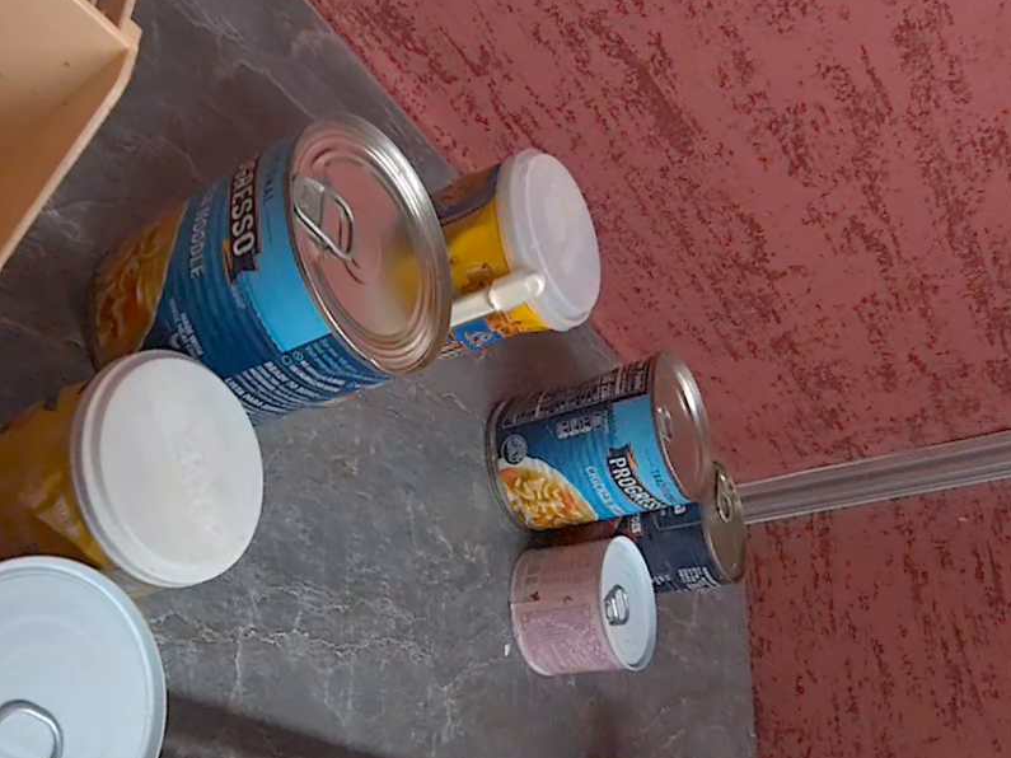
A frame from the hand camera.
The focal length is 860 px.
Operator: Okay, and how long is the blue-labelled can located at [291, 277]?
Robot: Approx. 13.5 cm
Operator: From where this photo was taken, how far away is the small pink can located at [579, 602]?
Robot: Approx. 50.3 cm
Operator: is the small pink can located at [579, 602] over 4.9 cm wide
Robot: Yes
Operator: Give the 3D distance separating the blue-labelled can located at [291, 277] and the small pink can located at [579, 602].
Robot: Approx. 30.5 cm
